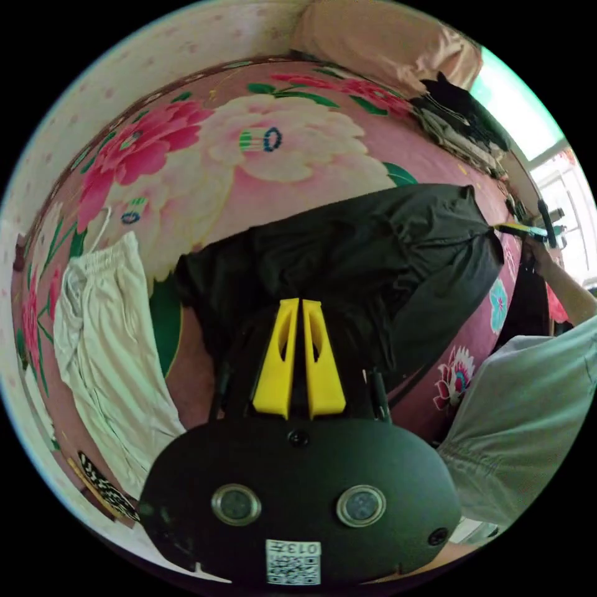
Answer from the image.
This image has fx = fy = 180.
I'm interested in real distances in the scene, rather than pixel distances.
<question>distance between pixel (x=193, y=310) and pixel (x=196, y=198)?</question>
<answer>7.4 inches</answer>
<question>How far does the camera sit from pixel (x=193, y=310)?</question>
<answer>8.2 inches</answer>
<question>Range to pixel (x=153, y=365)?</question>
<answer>7.2 inches</answer>
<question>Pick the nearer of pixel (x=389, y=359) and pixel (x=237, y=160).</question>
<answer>pixel (x=389, y=359)</answer>
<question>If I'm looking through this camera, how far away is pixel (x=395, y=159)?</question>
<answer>11.7 inches</answer>
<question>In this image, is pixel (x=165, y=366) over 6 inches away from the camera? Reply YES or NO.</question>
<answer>YES</answer>
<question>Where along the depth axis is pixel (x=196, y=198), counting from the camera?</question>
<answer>9.1 inches</answer>
